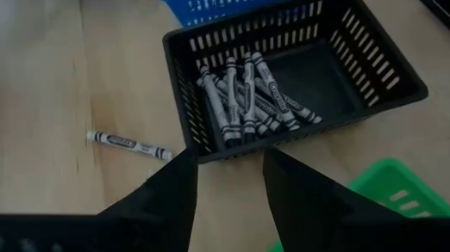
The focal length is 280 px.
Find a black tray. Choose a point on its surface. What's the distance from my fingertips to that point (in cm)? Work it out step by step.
Where the fingertips would meet: at (233, 162), depth ≈ 11.0 cm
Black tray: at (378, 58), depth ≈ 20.2 cm
Ahead = object depth - fingertip depth = 20.2 - 11.0 = 9.2 cm
Right of the fingertips ≈ 11.5 cm
Down from the fingertips ≈ -5.9 cm
Straight-line distance = √(ahead² + right² + down²) = √(9.2² + 11.5² + (-5.9)²) = 15.9 cm
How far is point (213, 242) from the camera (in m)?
0.20
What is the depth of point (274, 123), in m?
0.22
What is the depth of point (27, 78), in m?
0.30
